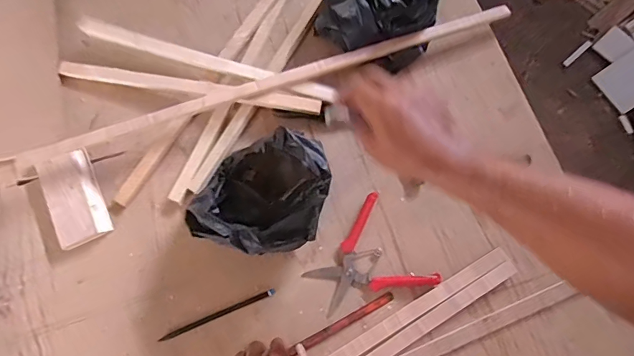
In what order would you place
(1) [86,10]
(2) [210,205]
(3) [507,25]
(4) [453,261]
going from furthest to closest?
(3) [507,25] > (1) [86,10] > (4) [453,261] > (2) [210,205]

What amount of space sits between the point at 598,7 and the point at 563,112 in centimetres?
41.6

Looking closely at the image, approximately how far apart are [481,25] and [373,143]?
407 mm

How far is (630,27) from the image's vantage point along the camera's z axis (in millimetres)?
1490

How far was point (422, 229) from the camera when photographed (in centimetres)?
64.8

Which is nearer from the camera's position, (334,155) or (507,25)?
(334,155)

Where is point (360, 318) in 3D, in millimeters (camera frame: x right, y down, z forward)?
(62, 198, 610)

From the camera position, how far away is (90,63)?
69.6 cm

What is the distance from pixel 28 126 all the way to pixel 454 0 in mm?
743

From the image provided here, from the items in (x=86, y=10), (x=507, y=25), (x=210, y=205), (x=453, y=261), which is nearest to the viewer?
(x=210, y=205)

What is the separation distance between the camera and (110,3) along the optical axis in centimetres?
74.1

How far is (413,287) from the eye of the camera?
618 mm

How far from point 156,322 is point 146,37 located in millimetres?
445

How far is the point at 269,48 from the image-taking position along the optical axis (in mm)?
722

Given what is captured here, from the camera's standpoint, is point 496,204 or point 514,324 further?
point 514,324

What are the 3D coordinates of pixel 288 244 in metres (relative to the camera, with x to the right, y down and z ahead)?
(-0.036, 0.084, 0.546)

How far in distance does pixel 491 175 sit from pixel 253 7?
0.533 metres

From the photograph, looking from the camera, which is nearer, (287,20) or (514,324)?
(514,324)

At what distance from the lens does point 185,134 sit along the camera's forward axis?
0.673 metres

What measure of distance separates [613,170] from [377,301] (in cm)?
127.5

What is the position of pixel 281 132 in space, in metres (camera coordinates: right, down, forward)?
(-0.045, -0.058, 0.547)

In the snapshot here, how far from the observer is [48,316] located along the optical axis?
60.8 centimetres

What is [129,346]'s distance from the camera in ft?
1.964
